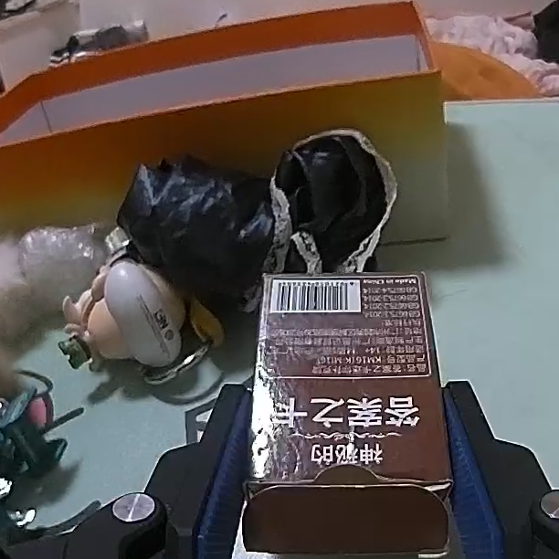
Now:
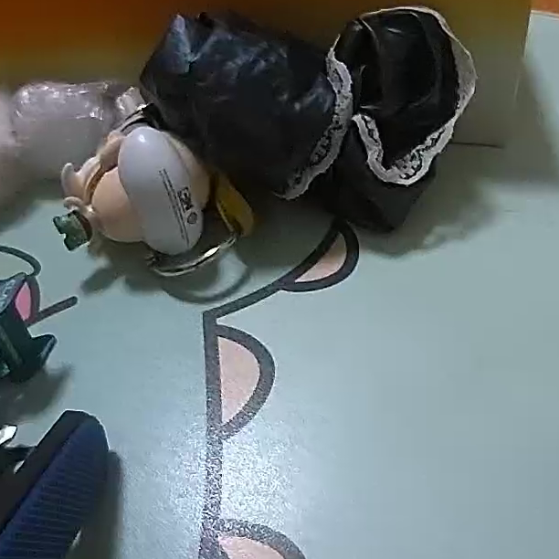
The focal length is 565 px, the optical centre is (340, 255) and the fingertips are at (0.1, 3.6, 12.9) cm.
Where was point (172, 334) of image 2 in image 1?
[163, 432]
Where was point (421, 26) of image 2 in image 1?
[343, 147]
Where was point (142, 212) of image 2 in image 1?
[128, 333]
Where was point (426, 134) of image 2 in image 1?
[359, 241]
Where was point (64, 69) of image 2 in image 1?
[59, 214]
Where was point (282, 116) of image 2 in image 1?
[231, 243]
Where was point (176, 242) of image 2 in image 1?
[158, 356]
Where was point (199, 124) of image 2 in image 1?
[164, 257]
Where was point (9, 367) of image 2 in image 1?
[28, 464]
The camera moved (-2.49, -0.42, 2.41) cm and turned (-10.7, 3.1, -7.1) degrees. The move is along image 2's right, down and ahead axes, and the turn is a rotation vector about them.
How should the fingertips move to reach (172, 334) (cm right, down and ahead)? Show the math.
Same point in image 1: (163, 432)
Lens distortion: too large to triangulate
Estimated depth: about 14.0 cm
Right of the camera = (x - centre x) * depth / focal length = (172 - 340) * 14.0 / 565 = -4.2 cm
Down from the camera = (y - centre y) * depth / focal length = (334 - 255) * 14.0 / 565 = 2.0 cm
Offset = (right, down, depth) - fingertips = (-4.2, 2.0, 14.0) - (0.1, 3.6, 12.9) = (-4.3, -1.6, 1.1) cm
If I closed now, would that point be between the fingertips? maybe
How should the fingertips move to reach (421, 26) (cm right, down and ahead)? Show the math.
Same point in image 1: (343, 147)
Lens distortion: too large to triangulate
Estimated depth: about 14.9 cm
Right of the camera: about 2.3 cm
Down from the camera: about -6.5 cm
Offset = (right, down, depth) - fingertips = (2.3, -6.5, 14.9) - (0.1, 3.6, 12.9) = (2.2, -10.1, 2.0) cm
If I closed now, would that point be between the fingertips? no
